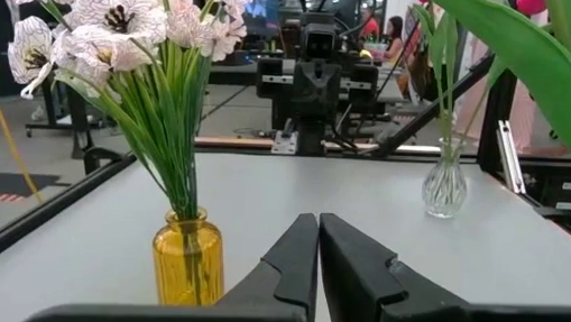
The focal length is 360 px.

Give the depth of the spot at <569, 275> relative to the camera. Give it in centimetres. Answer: I'd estimate 40.5 cm.
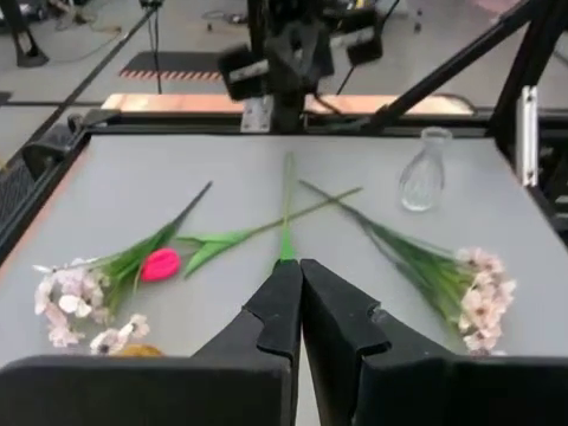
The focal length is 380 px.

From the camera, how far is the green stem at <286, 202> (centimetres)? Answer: Approximately 56.1 cm.
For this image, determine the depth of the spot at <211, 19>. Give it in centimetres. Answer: I'd say 385.2 cm.
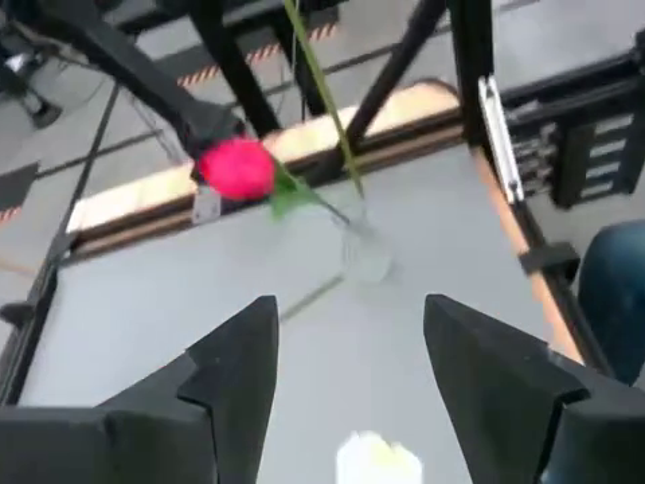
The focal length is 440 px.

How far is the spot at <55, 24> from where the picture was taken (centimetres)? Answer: About 46.9 cm from the camera.
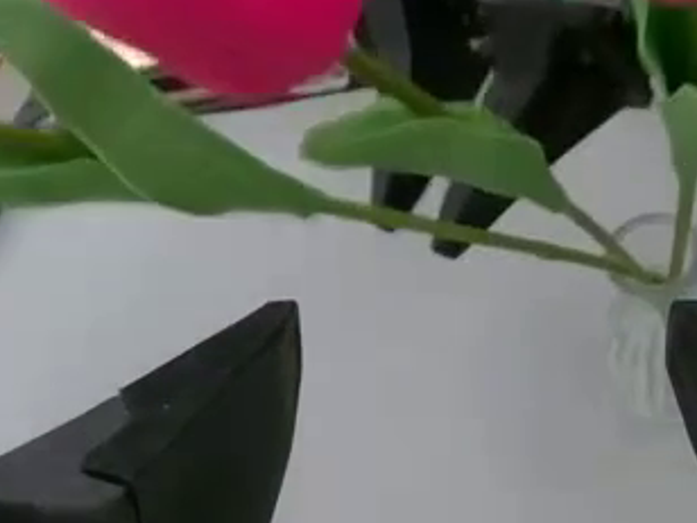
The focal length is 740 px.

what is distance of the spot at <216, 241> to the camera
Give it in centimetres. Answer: It's roughly 53.0 cm from the lens.
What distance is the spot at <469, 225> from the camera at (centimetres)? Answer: About 21.0 cm from the camera.
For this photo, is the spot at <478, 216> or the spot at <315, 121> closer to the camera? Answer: That would be the spot at <478, 216>.
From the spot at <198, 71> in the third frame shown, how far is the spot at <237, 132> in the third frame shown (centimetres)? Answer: ~247.4 cm
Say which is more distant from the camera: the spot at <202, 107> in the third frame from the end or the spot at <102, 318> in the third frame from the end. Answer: The spot at <202, 107> in the third frame from the end is further.
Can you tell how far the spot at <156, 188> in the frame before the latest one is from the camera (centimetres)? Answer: Roughly 80.6 cm.
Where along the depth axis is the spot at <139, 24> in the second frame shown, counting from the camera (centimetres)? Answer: It's roughly 357.5 cm from the lens.
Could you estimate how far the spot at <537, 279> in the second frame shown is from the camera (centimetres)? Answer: Looks like 46.5 cm.
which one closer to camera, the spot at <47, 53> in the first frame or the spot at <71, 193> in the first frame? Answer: The spot at <47, 53> in the first frame, by the look of it.
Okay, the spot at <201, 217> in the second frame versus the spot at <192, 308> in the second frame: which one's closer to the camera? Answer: the spot at <192, 308> in the second frame
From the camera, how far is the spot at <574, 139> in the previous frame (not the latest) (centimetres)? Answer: The depth is 61.1 cm.
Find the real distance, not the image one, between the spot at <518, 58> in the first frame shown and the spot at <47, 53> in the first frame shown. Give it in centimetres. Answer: ~19.0 cm
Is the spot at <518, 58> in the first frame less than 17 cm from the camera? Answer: Yes
